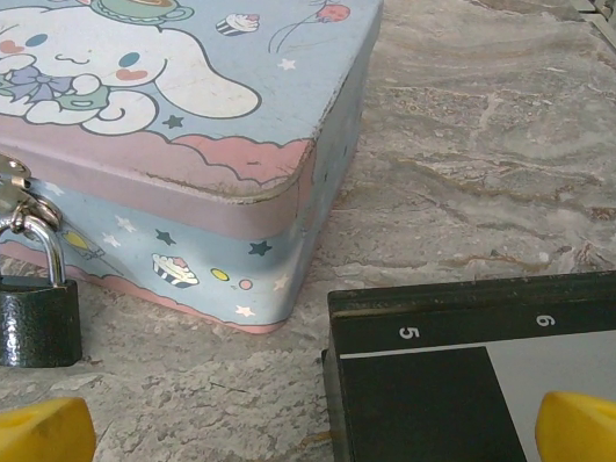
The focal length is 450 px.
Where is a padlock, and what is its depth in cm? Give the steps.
Position in the image: (27, 316)
Endpoints: (19, 216), (31, 367)
Span in pixels = √((31 − 19)² + (367 − 216)²) = 151 px
Real span ≈ 5.0 cm
Distance = focal length × real span ÷ span in pixels = 450 × 5.0 ÷ 151 = 14.9 cm
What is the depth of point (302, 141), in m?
0.120
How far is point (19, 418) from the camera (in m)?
0.081
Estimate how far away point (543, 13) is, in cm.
33.2
